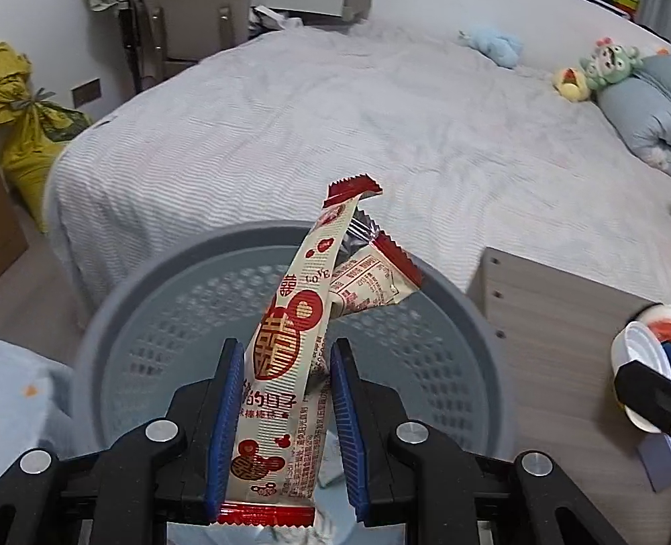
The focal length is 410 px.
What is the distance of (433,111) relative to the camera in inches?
33.93

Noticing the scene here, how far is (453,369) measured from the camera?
291 millimetres

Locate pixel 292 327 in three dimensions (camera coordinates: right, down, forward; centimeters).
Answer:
(-1.2, 1.6, 12.0)

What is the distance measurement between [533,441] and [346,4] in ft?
4.721

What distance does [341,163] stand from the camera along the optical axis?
635 millimetres

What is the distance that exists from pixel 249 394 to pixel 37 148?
4.711ft

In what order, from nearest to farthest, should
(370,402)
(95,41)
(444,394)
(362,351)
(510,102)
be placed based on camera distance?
(370,402)
(444,394)
(362,351)
(510,102)
(95,41)

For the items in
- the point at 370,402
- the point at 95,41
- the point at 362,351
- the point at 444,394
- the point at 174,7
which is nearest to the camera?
the point at 370,402

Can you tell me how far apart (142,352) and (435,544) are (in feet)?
0.867

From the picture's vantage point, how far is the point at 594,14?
4.108ft

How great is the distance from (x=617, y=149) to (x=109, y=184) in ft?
4.251

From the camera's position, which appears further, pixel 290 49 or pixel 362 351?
pixel 290 49

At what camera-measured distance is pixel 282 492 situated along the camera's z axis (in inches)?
4.52

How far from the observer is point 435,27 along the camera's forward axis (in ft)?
5.023

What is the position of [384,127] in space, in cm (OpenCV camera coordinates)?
(9.8, -27.7, 75.6)

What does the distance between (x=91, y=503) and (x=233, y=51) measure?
1.211 m

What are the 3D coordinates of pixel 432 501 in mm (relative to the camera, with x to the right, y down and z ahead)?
(17, 38, 60)

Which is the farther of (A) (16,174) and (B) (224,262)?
(A) (16,174)

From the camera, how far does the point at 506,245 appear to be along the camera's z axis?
0.545 metres

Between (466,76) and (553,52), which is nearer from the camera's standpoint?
(466,76)

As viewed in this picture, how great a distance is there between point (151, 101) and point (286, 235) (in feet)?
2.075

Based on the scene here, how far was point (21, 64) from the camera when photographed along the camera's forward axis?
3.123 feet

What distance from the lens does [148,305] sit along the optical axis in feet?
0.867
